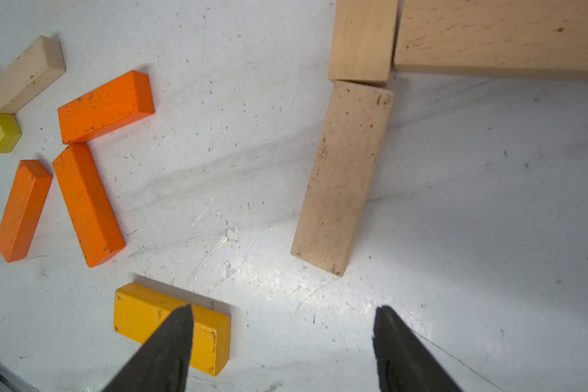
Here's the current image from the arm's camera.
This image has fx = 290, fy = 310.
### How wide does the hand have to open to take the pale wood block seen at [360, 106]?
Probably around 1.1 inches.

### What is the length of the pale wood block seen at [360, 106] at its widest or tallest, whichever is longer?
I'd put the pale wood block seen at [360, 106] at 3.5 inches.

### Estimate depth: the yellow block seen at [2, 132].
Maybe 10.6 inches.

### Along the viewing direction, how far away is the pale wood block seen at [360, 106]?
5.5 inches from the camera.

